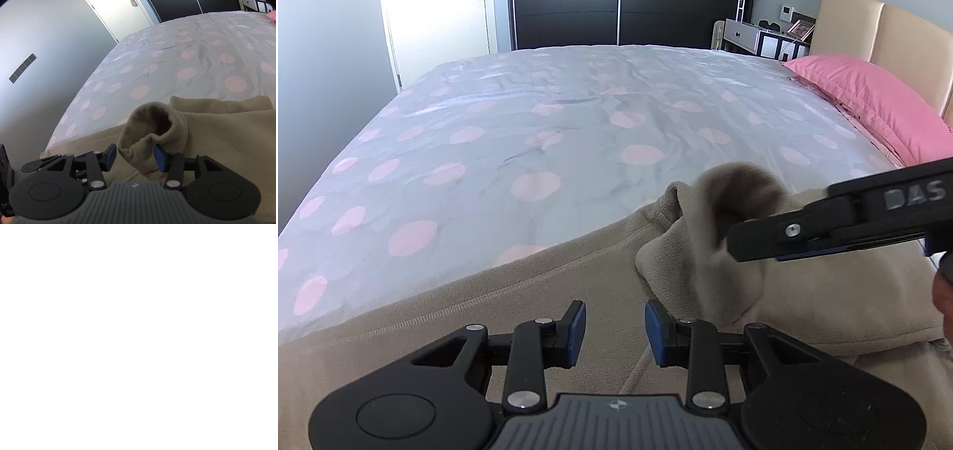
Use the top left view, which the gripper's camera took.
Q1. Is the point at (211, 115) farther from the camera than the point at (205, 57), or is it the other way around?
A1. That's the point at (205, 57).

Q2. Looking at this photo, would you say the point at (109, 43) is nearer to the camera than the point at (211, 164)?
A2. No

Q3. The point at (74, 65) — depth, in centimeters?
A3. 157.7 cm or so.

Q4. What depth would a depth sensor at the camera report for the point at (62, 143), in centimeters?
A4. I'd say 54.0 cm.

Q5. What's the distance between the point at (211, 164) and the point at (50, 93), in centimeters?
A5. It comes to 168.9 cm.

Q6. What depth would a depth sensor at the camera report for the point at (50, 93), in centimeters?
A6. Approximately 131.8 cm.

